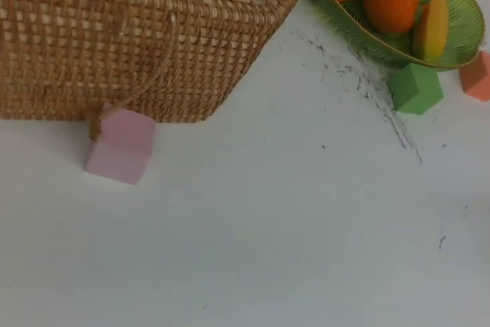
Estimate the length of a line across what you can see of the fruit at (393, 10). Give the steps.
True size ≈ 5.3 cm
Opposite edges: (364, 10), (416, 10)
Apparent size = 416 - 364 = 52 px
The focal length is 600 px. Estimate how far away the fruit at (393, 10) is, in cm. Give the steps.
Distance = focal length * true size / apparent size = 600 * 5.3 / 52 = 61.2 cm
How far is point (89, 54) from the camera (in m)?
0.368
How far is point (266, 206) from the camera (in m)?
0.480
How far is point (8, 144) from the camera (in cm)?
39.4
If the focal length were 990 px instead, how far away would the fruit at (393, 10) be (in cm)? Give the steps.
Distance = focal length * true size / apparent size = 990 * 5.3 / 52 = 100.9 cm
